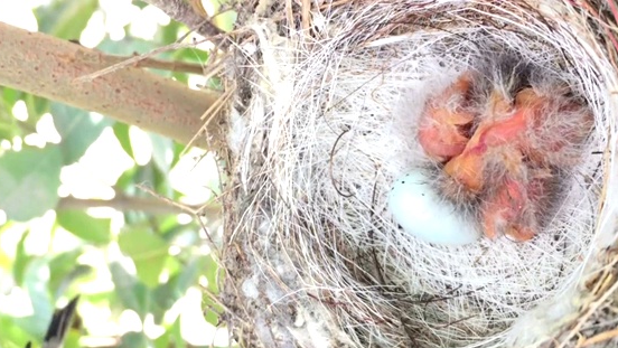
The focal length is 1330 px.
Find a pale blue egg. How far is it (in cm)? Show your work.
Position in the image: (429, 213)
Edges: (392, 188), (475, 241)
Size in pixels = √((475 - 392)² + (241 - 188)²) = 98 px
Physical size ≈ 1.8 cm
Distance from the camera = focal length × physical size / size in pixels = 1330 × 1.8 / 98 = 24.4 cm
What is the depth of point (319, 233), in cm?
24.8
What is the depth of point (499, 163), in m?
0.241
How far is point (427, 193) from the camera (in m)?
0.243
